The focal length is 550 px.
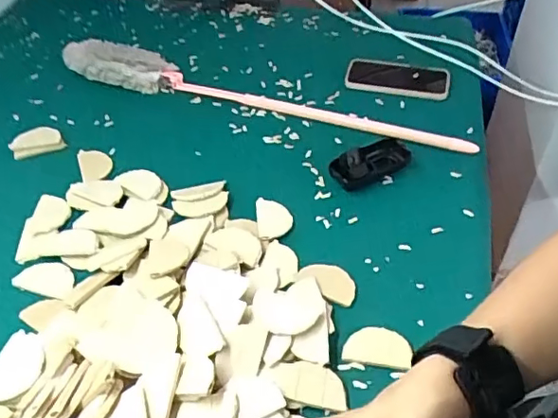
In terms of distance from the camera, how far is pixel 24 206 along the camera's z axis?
71.1 cm

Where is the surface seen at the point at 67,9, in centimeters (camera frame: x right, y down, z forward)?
(-41.7, -39.4, 109.3)

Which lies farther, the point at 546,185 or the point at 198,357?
the point at 546,185

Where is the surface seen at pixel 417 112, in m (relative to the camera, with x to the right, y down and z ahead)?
(0.215, -0.151, 0.861)

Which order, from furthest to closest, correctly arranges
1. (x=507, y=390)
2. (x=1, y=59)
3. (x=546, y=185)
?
(x=546, y=185) > (x=1, y=59) > (x=507, y=390)

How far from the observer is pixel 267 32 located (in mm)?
1018

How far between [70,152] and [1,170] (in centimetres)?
9.4

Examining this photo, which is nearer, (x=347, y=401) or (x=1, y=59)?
(x=347, y=401)

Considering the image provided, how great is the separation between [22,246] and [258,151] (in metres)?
0.329

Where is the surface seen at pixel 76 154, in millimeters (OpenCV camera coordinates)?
(-284, -76, 774)

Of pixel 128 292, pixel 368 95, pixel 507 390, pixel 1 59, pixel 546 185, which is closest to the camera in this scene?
pixel 507 390

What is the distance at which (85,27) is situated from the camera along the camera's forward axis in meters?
1.079

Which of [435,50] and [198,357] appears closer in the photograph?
[198,357]

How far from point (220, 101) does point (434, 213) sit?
372 millimetres

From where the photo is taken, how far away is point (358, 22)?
0.978 m

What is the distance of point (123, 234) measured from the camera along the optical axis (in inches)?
26.06

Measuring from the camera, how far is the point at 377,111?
84.1 centimetres

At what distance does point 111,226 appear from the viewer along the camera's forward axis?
671 millimetres

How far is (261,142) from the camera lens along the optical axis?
794mm

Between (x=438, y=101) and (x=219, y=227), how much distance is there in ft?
1.385

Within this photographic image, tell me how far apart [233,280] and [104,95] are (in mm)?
471

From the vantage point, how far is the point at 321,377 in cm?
52.8

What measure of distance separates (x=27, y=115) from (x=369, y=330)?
2.042 feet
